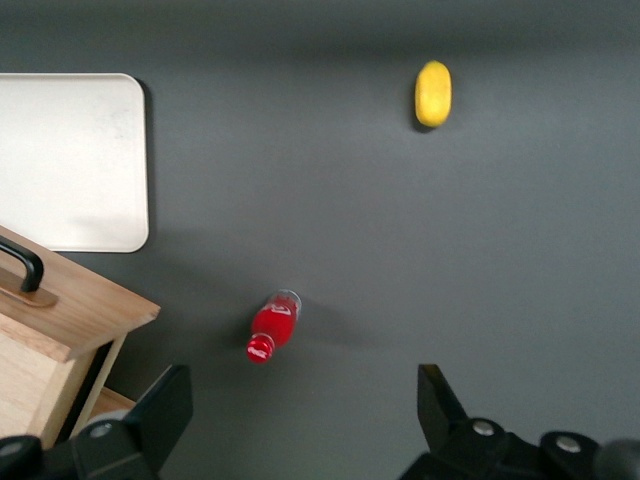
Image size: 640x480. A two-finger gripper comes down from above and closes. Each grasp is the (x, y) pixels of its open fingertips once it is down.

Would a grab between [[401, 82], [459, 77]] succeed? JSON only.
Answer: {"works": true}

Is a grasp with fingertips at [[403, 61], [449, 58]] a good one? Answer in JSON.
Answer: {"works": false, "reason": "slips"}

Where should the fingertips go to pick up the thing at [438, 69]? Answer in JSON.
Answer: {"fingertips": [[407, 96], [453, 95]]}

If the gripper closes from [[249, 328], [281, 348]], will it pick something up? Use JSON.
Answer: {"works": true}

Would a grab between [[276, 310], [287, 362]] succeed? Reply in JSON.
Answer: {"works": false, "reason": "slips"}

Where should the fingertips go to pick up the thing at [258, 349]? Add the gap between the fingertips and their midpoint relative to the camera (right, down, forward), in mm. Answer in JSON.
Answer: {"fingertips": [[244, 330], [283, 350]], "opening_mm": 50, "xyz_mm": [-69, 115, 444]}

